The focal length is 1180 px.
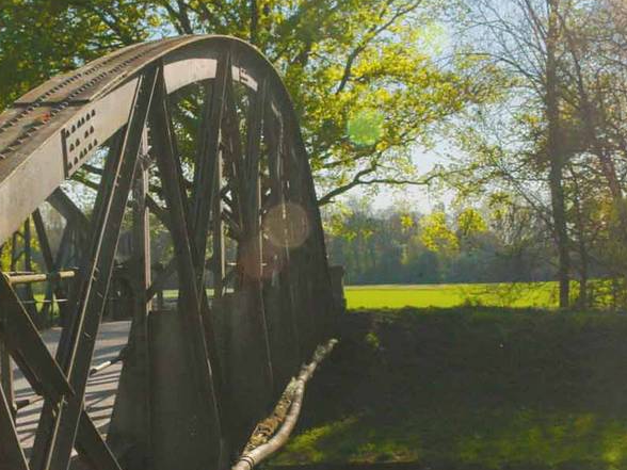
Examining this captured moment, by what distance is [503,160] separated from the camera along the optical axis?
28.8 m

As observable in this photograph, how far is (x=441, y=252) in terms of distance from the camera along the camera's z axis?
31783 millimetres

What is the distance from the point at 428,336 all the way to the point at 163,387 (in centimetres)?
1262

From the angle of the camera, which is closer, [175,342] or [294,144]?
[175,342]

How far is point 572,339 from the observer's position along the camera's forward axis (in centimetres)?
1966

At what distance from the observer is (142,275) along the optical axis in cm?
673

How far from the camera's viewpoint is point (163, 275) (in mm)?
7276

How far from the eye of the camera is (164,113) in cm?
633

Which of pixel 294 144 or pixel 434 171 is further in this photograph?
pixel 434 171

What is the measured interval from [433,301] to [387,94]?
39.4 feet

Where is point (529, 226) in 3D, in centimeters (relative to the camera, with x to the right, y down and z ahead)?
(518, -19, 2885)

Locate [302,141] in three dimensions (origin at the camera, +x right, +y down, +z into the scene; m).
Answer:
(-0.13, -1.00, 12.75)

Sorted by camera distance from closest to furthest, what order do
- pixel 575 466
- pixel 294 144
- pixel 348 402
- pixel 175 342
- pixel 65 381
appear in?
pixel 65 381 < pixel 175 342 < pixel 294 144 < pixel 575 466 < pixel 348 402

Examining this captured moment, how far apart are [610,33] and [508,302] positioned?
6.79 metres

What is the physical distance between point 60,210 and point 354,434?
5921 mm

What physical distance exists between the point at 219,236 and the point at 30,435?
2.13 metres

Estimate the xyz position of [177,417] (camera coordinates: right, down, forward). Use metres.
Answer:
(-0.90, 1.21, 7.78)

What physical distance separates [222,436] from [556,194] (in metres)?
20.9

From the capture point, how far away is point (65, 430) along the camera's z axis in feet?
14.7

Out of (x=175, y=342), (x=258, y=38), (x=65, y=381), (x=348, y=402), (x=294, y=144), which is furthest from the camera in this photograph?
(x=258, y=38)

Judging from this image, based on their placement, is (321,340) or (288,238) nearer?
(288,238)

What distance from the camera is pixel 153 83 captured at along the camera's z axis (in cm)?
622

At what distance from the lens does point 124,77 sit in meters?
5.60
